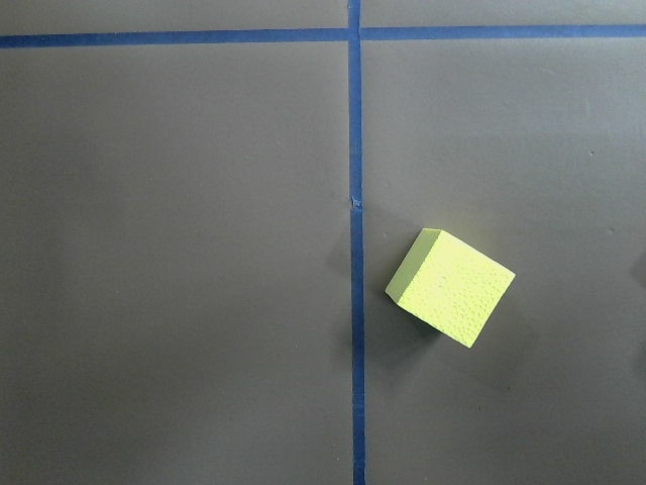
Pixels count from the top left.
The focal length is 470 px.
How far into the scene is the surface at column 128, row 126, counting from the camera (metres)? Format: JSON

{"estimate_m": 0.369}

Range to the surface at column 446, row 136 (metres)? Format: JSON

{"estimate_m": 0.370}

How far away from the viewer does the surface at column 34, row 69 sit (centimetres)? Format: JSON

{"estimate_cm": 36.6}

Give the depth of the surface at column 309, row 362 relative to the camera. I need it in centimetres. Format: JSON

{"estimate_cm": 38.0}

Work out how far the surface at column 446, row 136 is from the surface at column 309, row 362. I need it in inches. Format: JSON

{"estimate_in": 8.3}

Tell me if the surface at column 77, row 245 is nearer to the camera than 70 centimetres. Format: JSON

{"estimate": true}

